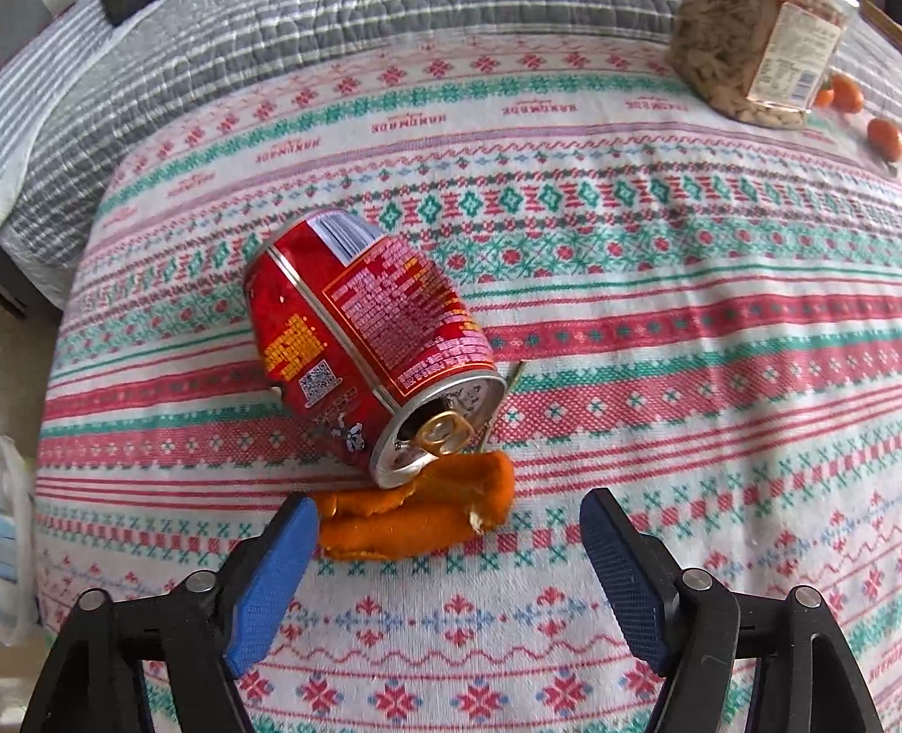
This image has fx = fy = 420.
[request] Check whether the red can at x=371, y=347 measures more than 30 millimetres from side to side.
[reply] yep
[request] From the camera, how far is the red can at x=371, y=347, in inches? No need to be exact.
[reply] 5 inches
